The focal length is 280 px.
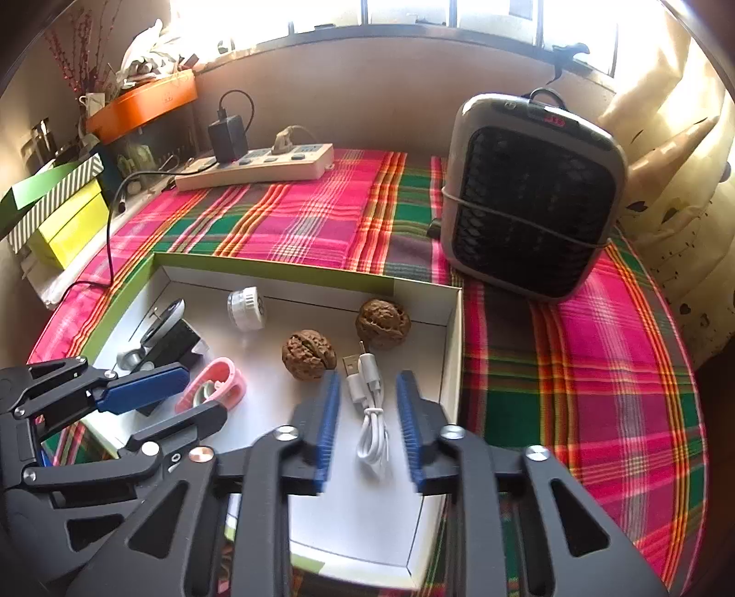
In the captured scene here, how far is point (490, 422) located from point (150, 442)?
0.531 ft

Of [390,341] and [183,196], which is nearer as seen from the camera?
[390,341]

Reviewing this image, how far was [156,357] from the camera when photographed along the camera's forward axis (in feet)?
0.447

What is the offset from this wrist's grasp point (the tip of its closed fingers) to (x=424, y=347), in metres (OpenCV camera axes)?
(0.034, -0.013, 0.033)

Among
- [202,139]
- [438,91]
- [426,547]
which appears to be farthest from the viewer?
[202,139]

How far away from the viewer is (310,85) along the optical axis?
1.203ft

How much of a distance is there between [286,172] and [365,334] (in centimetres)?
26.3

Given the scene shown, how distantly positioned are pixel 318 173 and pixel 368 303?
0.237 m

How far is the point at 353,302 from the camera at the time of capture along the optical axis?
0.566 feet

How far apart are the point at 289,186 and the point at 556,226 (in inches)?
11.27

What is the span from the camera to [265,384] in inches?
5.93

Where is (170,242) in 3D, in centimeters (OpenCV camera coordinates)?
(-21.8, -7.3, 25.6)

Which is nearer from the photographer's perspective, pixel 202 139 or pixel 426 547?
pixel 426 547

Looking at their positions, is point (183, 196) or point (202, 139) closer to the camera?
point (183, 196)

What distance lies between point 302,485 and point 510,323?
0.538 feet

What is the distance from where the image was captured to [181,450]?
86mm

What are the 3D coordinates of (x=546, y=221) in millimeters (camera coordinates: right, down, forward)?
(106, -51, 135)

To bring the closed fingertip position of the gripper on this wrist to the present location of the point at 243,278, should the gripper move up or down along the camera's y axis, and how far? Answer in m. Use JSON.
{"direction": "up", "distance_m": 0.057}

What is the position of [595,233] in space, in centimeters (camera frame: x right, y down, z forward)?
(13.5, -4.4, 12.1)

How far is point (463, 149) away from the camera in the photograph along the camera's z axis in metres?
0.137

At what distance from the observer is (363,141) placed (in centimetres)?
42.6

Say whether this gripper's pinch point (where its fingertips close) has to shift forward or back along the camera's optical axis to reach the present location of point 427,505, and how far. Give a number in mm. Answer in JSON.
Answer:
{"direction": "back", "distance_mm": 24}

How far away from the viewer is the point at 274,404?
0.143 meters

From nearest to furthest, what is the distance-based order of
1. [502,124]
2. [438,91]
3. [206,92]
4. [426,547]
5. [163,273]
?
[426,547] → [502,124] → [163,273] → [438,91] → [206,92]

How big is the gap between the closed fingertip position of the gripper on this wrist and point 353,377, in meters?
0.016

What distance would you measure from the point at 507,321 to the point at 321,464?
155mm

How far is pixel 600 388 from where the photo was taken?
135 millimetres
